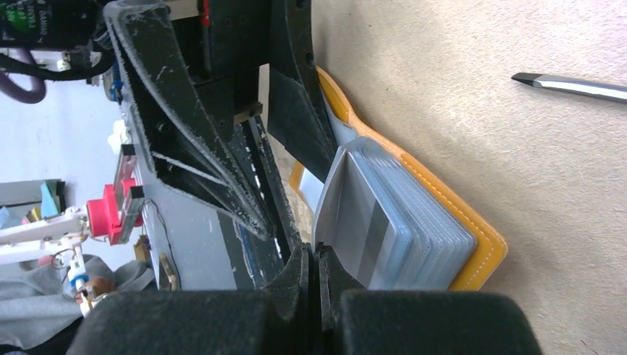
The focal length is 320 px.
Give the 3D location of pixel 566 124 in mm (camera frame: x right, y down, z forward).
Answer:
(94, -22, 122)

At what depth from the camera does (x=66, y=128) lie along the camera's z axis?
7.894 ft

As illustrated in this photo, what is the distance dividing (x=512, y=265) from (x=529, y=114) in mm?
67

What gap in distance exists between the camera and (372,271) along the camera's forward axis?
0.469 ft

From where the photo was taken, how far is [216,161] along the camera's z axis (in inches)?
6.15

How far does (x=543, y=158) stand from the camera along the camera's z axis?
0.422 feet

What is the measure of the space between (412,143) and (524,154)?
0.06 metres

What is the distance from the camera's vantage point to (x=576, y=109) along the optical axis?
119mm

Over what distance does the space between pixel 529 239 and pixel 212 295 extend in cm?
14.4

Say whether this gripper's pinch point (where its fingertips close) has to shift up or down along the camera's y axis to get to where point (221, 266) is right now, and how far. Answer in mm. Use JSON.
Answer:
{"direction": "down", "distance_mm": 81}

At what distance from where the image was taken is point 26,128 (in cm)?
230.1

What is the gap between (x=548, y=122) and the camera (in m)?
0.13

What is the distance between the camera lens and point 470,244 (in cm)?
11.9

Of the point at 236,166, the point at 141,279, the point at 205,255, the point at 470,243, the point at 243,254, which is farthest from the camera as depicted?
the point at 141,279

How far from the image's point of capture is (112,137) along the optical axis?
30.91 inches

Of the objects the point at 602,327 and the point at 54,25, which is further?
the point at 54,25

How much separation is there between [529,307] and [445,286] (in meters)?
0.04

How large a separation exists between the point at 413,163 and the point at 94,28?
19.3cm

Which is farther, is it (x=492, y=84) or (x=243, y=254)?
(x=243, y=254)

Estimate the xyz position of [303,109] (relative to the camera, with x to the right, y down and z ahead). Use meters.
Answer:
(-0.009, -0.043, 0.189)

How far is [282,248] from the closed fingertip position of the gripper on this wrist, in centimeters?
15.8

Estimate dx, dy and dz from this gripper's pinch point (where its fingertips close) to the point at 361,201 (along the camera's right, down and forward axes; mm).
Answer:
(21, -17, -5)

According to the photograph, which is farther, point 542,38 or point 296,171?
point 296,171

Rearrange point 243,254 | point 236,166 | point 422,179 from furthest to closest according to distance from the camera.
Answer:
point 243,254 → point 236,166 → point 422,179

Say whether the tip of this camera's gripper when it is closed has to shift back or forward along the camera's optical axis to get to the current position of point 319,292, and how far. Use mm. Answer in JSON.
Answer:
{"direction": "back", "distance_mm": 60}

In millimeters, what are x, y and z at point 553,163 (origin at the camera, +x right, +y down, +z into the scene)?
(93, -7, 126)

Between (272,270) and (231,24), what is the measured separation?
220 millimetres
